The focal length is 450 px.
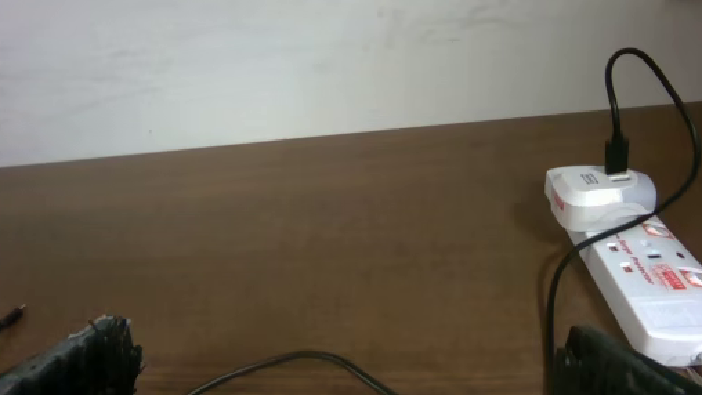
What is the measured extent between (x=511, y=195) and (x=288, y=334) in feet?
0.840

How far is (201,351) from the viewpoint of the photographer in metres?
0.325

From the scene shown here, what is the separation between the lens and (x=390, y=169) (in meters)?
0.522

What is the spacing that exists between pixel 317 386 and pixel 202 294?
142mm

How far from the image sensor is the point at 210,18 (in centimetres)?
55.4

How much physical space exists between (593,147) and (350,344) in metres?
0.371

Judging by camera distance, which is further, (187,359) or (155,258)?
(155,258)

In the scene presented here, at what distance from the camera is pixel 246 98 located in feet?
1.989

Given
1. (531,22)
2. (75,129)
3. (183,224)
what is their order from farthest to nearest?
(75,129) → (531,22) → (183,224)

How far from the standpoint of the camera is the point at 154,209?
1.688 feet

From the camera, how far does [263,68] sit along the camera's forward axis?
0.583 meters

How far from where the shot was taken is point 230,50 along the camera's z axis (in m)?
0.574

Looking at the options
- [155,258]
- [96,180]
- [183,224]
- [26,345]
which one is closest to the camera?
[26,345]

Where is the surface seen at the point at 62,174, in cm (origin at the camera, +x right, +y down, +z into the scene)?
(-41.3, -3.3, 63.8)

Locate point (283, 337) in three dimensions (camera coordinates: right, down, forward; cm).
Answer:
(-4.8, 10.0, 32.6)

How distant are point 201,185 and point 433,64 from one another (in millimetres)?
329

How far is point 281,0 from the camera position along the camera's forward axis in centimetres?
53.8

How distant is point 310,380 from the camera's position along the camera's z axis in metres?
0.293

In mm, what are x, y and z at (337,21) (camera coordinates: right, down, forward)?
(-16, -219, 547)

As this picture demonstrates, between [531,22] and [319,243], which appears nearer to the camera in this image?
[319,243]

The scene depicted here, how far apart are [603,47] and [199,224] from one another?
20.51 inches

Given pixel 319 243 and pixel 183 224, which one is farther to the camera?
pixel 183 224

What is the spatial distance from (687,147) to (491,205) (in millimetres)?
239
